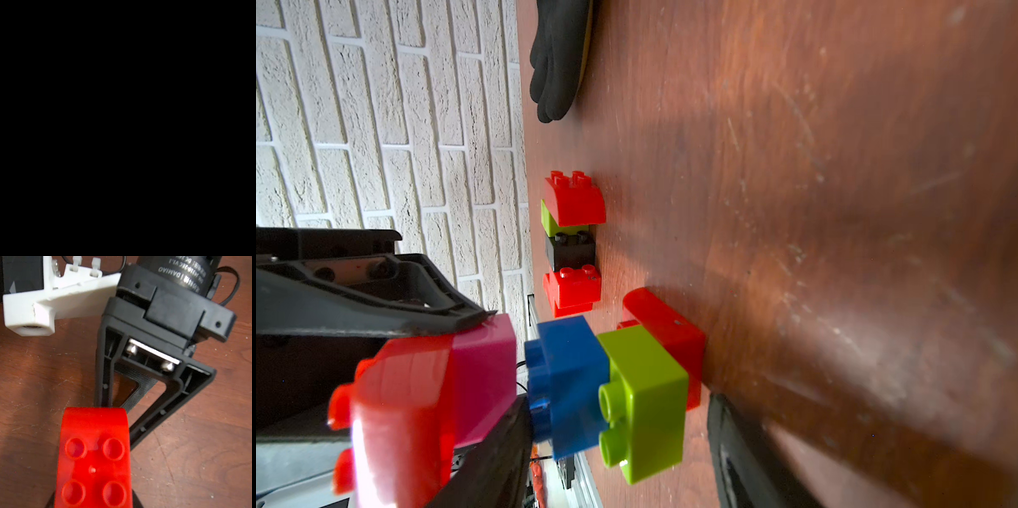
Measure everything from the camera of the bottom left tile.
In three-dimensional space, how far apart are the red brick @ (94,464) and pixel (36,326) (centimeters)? approx. 10 centimeters
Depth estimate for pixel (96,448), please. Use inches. approx. 3 inches
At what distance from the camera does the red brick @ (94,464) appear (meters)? approx. 0.07 meters
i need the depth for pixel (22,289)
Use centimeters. approx. 11 centimeters
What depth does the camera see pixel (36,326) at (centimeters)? approx. 12 centimeters
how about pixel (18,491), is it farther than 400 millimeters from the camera nope
